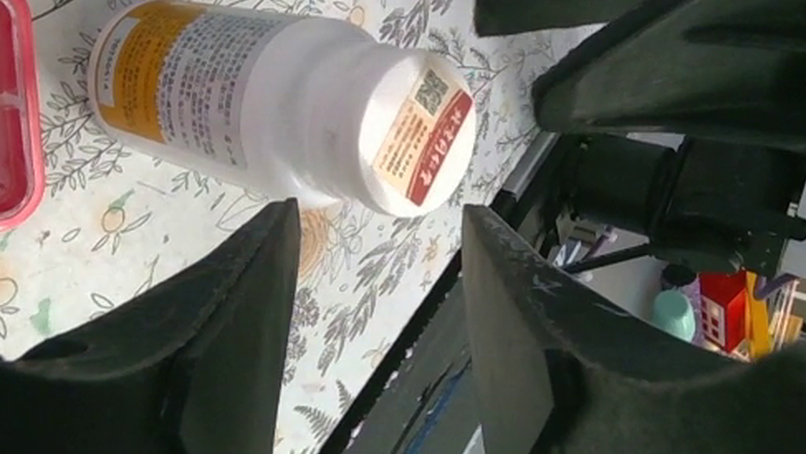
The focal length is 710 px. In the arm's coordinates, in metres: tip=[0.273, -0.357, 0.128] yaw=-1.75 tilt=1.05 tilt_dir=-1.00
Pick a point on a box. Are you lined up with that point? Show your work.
Box: at (12, 120)
Going straight down, the gripper lands at: (219, 170)
Offset right in the picture ≈ -0.027 m
Offset up in the picture ≈ 0.010 m
Picture right, in the arm's axes = (cos(yaw), sin(yaw)) = (cos(-1.75), sin(-1.75)) = (-0.178, -0.984)
Picture up, in the arm's axes = (-sin(yaw), cos(yaw)) = (0.984, -0.178)
Move = offset right * picture right + offset up * picture up = -0.027 * (-0.178, -0.984) + 0.010 * (0.984, -0.178) = (0.015, 0.025) m
Target = tip + move = (0.273, -0.357) + (0.015, 0.025) = (0.288, -0.332) m
Length of the move = sqrt(0.015^2 + 0.025^2) = 0.029 m
Lined up (within 0.02 m)? 0.029 >= 0.02, so no
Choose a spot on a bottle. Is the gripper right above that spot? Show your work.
Bottle: at (260, 108)
Going straight down, the gripper lands at: (219, 170)
Offset right in the picture ≈ 0.002 m
Offset up in the picture ≈ 0.018 m
Picture right, in the arm's axes = (cos(yaw), sin(yaw)) = (cos(-1.75), sin(-1.75)) = (-0.178, -0.984)
Picture up, in the arm's axes = (-sin(yaw), cos(yaw)) = (0.984, -0.178)
Move = offset right * picture right + offset up * picture up = 0.002 * (-0.178, -0.984) + 0.018 * (0.984, -0.178) = (0.017, -0.005) m
Target = tip + move = (0.273, -0.357) + (0.017, -0.005) = (0.290, -0.362) m
Length of the move = sqrt(0.017^2 + (-0.005)^2) = 0.018 m
Lined up (within 0.02 m)? 0.018 < 0.02, so yes
